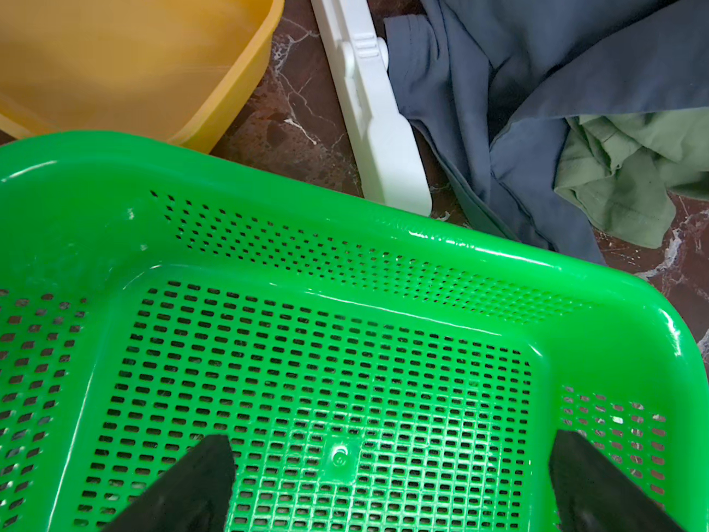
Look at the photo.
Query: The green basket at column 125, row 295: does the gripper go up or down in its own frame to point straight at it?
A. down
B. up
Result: A
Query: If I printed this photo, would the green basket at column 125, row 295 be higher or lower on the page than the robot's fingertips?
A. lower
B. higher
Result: B
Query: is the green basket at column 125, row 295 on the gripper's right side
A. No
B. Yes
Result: A
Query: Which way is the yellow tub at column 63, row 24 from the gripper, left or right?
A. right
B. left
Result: B
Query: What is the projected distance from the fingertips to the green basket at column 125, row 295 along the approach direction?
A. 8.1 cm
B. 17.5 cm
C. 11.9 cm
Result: C
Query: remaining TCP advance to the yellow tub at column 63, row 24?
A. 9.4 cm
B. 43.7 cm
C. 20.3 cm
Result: C
